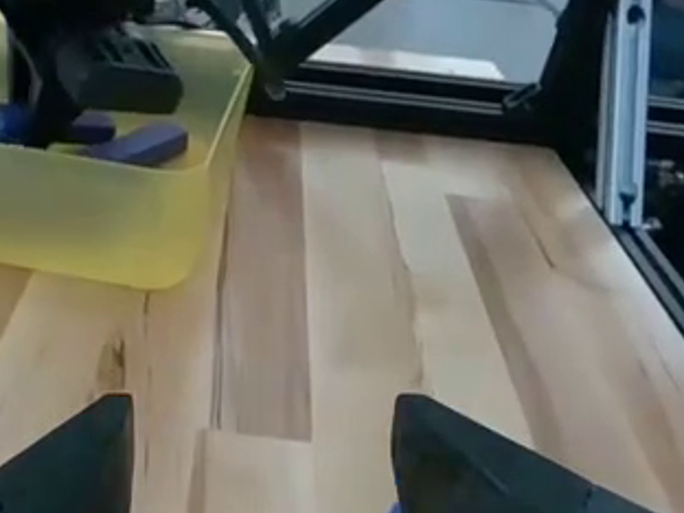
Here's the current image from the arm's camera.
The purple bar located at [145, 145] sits 16.7 inches from the camera.
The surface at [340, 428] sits 11.0 inches from the camera.
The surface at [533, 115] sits 21.6 inches from the camera.
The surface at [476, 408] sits 12.0 inches from the camera.
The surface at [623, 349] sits 14.3 inches from the camera.
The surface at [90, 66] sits 11.6 inches from the camera.
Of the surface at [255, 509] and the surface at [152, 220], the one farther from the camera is the surface at [152, 220].
